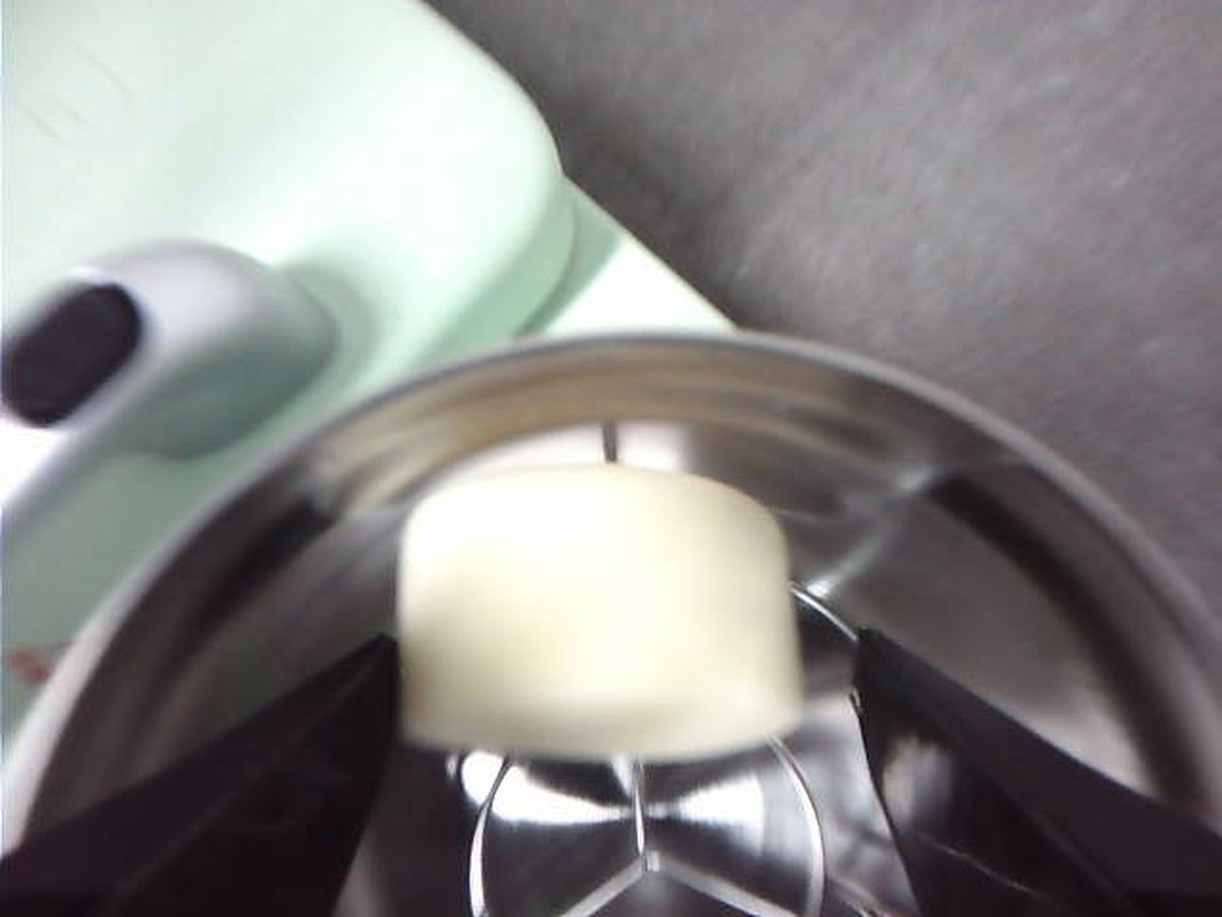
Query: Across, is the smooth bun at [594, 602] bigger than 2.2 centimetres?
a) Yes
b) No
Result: a
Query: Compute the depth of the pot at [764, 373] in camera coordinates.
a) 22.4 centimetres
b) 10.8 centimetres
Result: b
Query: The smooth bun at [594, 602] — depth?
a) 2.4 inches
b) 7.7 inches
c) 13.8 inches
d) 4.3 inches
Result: d
